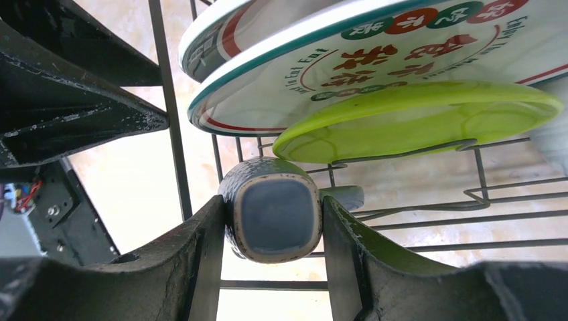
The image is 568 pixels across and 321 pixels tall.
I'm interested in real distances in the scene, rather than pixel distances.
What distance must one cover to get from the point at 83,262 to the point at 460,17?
48.2cm

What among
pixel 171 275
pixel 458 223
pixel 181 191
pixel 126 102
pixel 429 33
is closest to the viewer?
pixel 171 275

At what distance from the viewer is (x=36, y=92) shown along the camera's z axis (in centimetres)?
13.8

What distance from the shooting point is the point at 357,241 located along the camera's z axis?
87mm

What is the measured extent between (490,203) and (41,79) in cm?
30.0

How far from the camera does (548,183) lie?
0.21 m

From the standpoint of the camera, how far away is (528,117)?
166 mm

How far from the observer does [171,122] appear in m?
0.19

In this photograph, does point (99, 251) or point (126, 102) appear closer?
point (126, 102)

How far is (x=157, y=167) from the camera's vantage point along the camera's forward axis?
343 millimetres

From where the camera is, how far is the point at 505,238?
0.22 m

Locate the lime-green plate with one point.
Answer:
(415, 117)

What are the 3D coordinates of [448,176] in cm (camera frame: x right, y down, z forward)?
(13.4, 1.1, 23.6)

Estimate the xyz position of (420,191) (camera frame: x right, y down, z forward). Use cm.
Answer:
(11.5, 2.5, 24.4)

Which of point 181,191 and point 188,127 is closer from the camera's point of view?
point 181,191

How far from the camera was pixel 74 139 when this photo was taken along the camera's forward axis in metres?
0.17

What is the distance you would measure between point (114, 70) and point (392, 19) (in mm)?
177

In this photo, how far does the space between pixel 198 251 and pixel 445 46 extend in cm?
13.7
